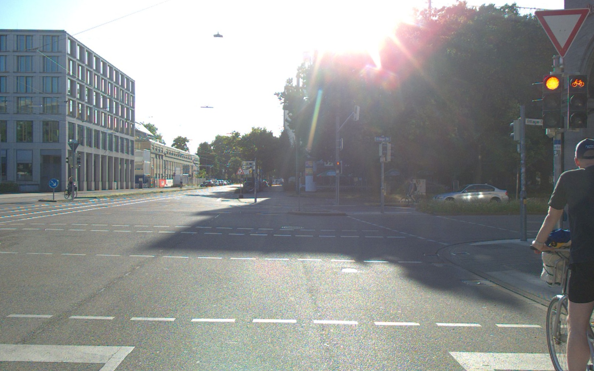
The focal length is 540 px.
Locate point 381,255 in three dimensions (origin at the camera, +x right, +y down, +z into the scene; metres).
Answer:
(1.88, 1.50, 12.16)

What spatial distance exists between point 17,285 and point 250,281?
343cm

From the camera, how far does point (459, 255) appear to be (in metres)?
12.2

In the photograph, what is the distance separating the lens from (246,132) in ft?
255

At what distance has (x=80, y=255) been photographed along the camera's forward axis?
11.1m

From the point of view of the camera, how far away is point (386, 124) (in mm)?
42804

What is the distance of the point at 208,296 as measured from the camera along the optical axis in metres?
7.38

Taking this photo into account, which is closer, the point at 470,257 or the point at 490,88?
the point at 470,257

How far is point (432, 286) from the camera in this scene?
8629 millimetres

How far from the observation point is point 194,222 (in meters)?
19.8

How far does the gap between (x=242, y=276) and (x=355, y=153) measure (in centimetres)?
3634

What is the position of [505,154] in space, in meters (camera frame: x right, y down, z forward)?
(16.04, -2.32, 41.76)

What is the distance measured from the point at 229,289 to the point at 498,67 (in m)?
39.0

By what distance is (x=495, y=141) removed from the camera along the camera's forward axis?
42940mm

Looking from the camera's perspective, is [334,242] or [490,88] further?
[490,88]

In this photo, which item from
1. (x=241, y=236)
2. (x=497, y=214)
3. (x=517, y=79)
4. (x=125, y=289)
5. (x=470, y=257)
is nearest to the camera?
(x=125, y=289)

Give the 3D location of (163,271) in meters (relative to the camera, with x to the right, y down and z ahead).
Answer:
(-2.34, 1.43, 9.50)

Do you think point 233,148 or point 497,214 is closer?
point 497,214

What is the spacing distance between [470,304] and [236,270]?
408 centimetres

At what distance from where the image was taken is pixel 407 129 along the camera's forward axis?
142 feet

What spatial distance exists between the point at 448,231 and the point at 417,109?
25.0m

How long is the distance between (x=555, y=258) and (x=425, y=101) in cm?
3864

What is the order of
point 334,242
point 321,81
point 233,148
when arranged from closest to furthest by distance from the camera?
point 334,242 < point 321,81 < point 233,148
